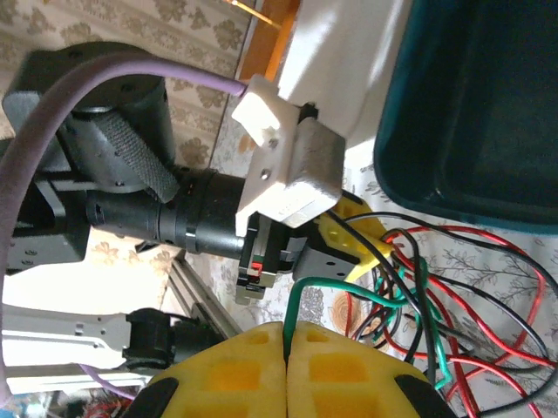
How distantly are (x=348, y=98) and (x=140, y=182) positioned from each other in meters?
0.282

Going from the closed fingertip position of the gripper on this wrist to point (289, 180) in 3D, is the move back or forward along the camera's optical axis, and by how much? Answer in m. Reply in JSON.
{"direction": "forward", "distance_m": 0.056}

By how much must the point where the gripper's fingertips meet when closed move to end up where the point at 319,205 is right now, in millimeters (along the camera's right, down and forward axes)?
(16, -37, 63)

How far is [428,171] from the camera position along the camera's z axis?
27.5 centimetres

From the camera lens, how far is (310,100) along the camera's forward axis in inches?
16.12

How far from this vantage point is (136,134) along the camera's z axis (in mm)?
162

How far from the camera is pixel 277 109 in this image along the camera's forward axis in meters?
0.164

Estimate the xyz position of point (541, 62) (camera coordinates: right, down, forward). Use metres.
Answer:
(0.177, -0.100, 0.229)

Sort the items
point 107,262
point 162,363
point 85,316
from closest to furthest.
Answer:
point 85,316
point 162,363
point 107,262

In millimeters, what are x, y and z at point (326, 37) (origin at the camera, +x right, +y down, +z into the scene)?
(55, -210, 415)

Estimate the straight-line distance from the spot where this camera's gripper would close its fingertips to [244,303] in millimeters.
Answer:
143

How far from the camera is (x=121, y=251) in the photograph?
2.498ft

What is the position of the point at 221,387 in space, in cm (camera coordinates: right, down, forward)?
(-1.2, 3.7, 6.9)

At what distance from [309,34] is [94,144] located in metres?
0.324

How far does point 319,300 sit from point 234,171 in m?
0.339

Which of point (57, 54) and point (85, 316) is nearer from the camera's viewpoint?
point (57, 54)

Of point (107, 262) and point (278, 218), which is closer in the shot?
point (278, 218)

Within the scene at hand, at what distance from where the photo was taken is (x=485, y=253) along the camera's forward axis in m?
0.237

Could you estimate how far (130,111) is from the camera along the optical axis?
154 millimetres

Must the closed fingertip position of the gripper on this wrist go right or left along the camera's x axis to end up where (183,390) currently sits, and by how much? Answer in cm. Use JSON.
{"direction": "left", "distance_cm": 1.9}

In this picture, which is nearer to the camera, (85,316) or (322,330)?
(322,330)

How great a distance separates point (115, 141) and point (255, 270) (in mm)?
99

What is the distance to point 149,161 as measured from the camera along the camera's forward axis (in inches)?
6.98

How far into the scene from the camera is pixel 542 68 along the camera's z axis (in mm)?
228

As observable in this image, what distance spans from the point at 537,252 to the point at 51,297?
2.715ft

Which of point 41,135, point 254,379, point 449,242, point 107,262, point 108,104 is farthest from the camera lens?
point 107,262
